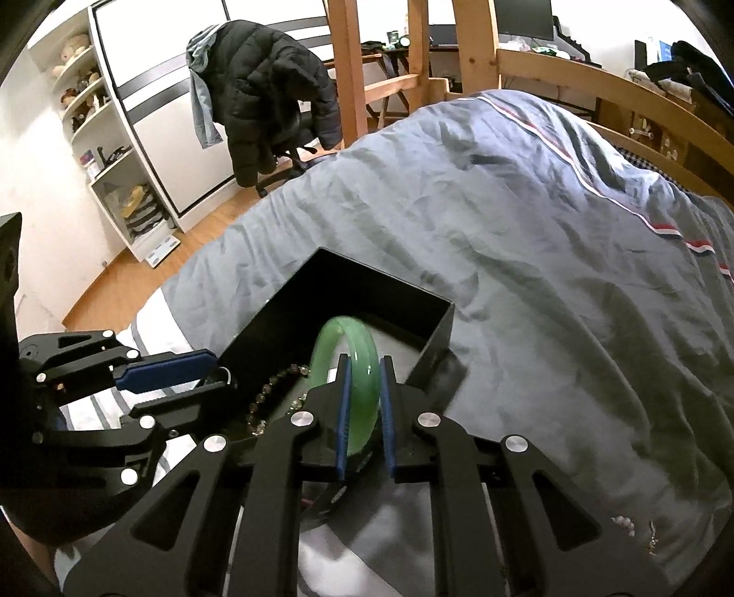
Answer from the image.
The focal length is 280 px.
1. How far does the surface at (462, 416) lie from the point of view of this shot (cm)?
18.3 centimetres.
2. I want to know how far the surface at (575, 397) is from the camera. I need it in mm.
164 millimetres.
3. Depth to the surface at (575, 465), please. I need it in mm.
135 millimetres.
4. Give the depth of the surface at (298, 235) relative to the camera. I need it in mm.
289 millimetres.
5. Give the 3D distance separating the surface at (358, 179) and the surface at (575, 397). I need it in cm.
30.4 centimetres.
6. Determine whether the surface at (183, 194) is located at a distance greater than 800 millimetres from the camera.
Yes.
